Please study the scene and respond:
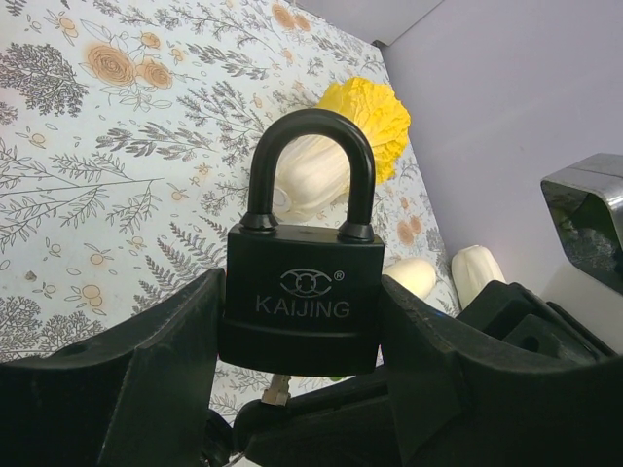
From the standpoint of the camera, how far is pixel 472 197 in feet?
2.120

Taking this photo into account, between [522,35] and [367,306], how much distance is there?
65.2cm

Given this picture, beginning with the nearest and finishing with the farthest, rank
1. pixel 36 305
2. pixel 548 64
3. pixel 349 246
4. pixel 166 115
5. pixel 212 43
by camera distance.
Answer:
pixel 349 246 → pixel 36 305 → pixel 166 115 → pixel 212 43 → pixel 548 64

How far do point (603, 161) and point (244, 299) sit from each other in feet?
0.438

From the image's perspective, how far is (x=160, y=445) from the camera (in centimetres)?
8.5

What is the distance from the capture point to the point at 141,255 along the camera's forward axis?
29.8 cm

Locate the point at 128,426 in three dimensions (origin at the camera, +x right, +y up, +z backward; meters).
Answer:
(-0.032, -0.035, -0.070)

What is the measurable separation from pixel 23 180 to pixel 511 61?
0.663 m

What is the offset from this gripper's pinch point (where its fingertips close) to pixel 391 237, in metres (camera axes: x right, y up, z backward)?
(0.127, 0.017, -0.397)

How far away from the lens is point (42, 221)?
10.19 inches

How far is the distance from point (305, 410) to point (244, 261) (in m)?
0.073

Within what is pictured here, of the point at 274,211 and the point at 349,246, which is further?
the point at 274,211

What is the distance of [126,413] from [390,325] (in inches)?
3.17

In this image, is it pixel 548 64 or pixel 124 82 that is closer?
pixel 124 82

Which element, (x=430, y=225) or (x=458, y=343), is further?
(x=430, y=225)

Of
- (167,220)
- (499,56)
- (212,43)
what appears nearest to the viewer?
(167,220)

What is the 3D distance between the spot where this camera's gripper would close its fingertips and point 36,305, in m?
0.196

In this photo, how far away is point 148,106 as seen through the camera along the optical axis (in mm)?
343

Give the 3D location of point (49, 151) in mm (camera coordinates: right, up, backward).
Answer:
(-186, 63, -275)

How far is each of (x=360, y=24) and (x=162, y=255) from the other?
1.875ft

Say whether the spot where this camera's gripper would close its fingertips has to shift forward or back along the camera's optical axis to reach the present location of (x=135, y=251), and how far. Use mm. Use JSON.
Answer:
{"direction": "forward", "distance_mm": 147}

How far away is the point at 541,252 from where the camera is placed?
1.894ft

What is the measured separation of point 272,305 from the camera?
12.3cm

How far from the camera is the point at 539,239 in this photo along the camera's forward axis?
57.9cm

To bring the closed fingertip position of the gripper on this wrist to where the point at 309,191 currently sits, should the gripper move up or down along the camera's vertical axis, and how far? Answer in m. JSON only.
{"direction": "up", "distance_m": 0.060}

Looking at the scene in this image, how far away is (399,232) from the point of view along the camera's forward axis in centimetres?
56.4

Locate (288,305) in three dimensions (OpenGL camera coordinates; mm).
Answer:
(-5, -22, -122)
